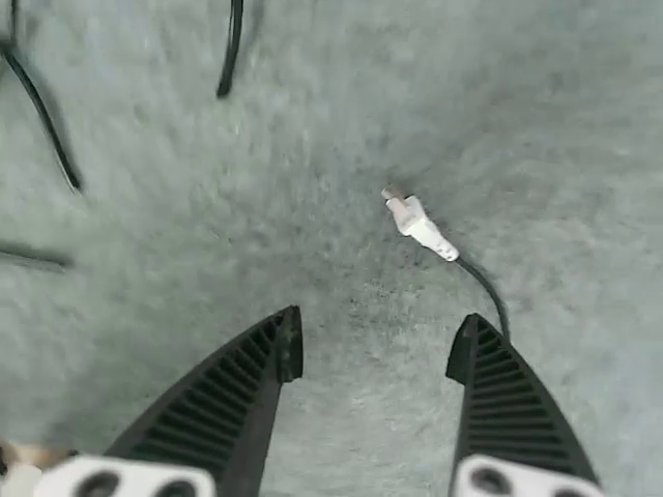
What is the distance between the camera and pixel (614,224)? 27.4 cm
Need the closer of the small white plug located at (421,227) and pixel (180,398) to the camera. pixel (180,398)
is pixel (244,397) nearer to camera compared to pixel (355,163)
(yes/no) yes
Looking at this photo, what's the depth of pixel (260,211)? 23.9 cm
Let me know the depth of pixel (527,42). 24.0 cm
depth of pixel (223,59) 22.0 cm
